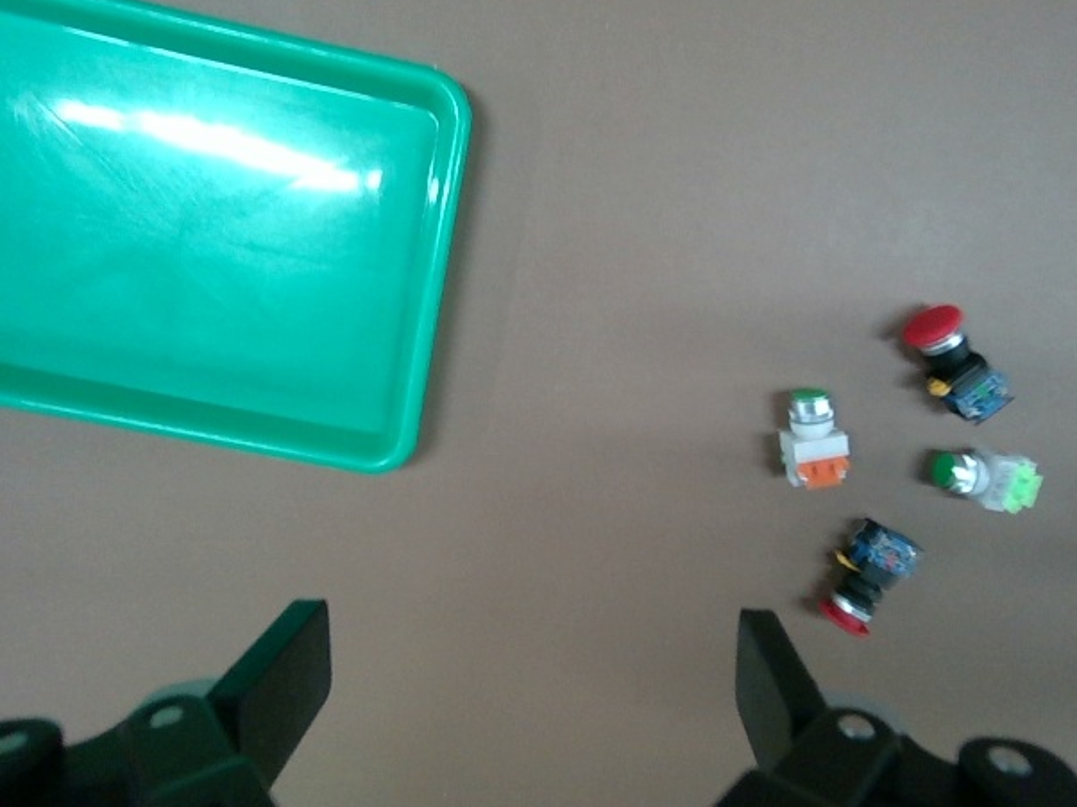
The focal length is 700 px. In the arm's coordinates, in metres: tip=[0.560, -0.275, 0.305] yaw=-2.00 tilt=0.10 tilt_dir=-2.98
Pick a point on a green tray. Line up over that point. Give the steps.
Green tray: at (228, 197)
Where the gripper would land: (536, 398)
Error right in the picture ≈ -0.189 m
Error up in the picture ≈ 0.134 m
Picture right, in the arm's axes = (cos(yaw), sin(yaw)) = (cos(-2.00), sin(-2.00)) = (-0.416, -0.909)
Picture up, in the arm's axes = (-sin(yaw), cos(yaw)) = (0.909, -0.416)
Move = error right × picture right + error up × picture up = -0.189 × (-0.416, -0.909) + 0.134 × (0.909, -0.416) = (0.200, 0.116) m
Goal = tip + move = (0.560, -0.275) + (0.200, 0.116) = (0.760, -0.159) m
Distance to move = √(0.200² + 0.116²) = 0.231 m
Lined up to begin with (within 0.02 m)? 0.231 ≥ 0.02, so no
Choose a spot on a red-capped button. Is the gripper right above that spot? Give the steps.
Red-capped button: at (936, 322)
Where the gripper would land: (536, 398)
Error right in the picture ≈ 0.260 m
Error up in the picture ≈ 0.049 m
Picture right, in the arm's axes = (cos(yaw), sin(yaw)) = (cos(-2.00), sin(-2.00)) = (-0.416, -0.909)
Picture up, in the arm's axes = (-sin(yaw), cos(yaw)) = (0.909, -0.416)
Move = error right × picture right + error up × picture up = 0.260 × (-0.416, -0.909) + 0.049 × (0.909, -0.416) = (-0.064, -0.257) m
Goal = tip + move = (0.560, -0.275) + (-0.064, -0.257) = (0.496, -0.532) m
Distance to move = √((-0.064)² + (-0.257)²) = 0.265 m
Lined up (within 0.02 m)? 0.265 ≥ 0.02, so no
